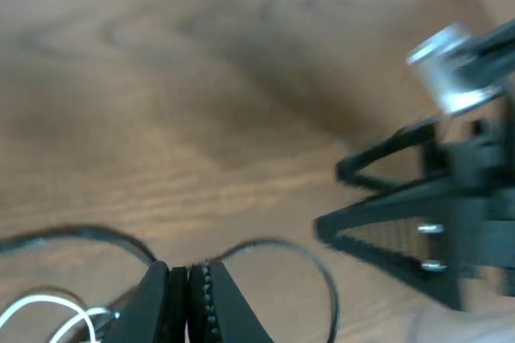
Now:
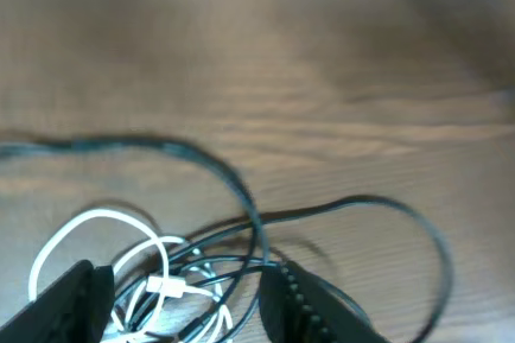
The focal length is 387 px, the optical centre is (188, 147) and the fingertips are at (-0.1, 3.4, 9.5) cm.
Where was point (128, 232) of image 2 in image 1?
[57, 311]
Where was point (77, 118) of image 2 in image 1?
[2, 224]
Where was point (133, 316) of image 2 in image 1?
out of view
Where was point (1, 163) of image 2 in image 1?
out of view
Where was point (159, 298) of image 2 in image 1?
out of view
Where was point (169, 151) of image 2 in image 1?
[83, 236]
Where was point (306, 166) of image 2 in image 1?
[200, 226]
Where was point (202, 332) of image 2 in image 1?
out of view
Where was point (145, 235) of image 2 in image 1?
[73, 311]
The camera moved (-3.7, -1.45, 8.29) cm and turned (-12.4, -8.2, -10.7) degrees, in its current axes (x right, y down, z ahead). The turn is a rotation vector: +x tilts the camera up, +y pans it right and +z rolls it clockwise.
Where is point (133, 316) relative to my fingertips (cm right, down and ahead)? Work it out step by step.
Same point in image 1: out of view, so can't triangulate
Depth ≈ 27.6 cm
Right of the camera = (x - centre x) * depth / focal length = (133 - 188) * 27.6 / 387 = -3.9 cm
Down from the camera = (y - centre y) * depth / focal length = (316 - 147) * 27.6 / 387 = 12.1 cm
From the fingertips = (right, down, depth) - fingertips = (-3.9, 12.1, 27.6) - (-0.1, 3.4, 9.5) = (-3.8, 8.7, 18.1) cm
Is that point where the fingertips would close? no
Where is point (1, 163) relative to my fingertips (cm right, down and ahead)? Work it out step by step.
Same point in image 1: out of view, so can't triangulate
Depth ≈ 27.1 cm
Right of the camera = (x - centre x) * depth / focal length = (1 - 188) * 27.1 / 387 = -13.1 cm
Down from the camera = (y - centre y) * depth / focal length = (163 - 147) * 27.1 / 387 = 1.1 cm
From the fingertips = (right, down, depth) - fingertips = (-13.1, 1.1, 27.1) - (-0.1, 3.4, 9.5) = (-13.0, -2.3, 17.6) cm
Is that point where the fingertips would close? no
